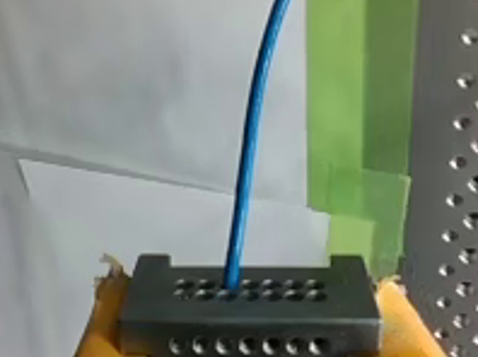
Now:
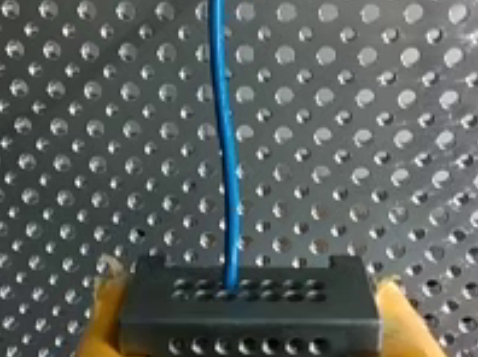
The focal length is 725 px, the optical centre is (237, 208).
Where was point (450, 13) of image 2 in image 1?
out of view
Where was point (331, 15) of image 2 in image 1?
out of view
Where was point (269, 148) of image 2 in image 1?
out of view
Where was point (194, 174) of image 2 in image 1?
out of view
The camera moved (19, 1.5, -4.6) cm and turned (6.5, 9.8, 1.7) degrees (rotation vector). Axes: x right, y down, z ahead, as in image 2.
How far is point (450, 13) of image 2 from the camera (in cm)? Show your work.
Same point in image 1: out of view, so can't triangulate
Estimated depth ≈ 34.0 cm
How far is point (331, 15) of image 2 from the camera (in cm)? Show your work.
Same point in image 1: out of view, so can't triangulate
Estimated depth ≈ 34.9 cm
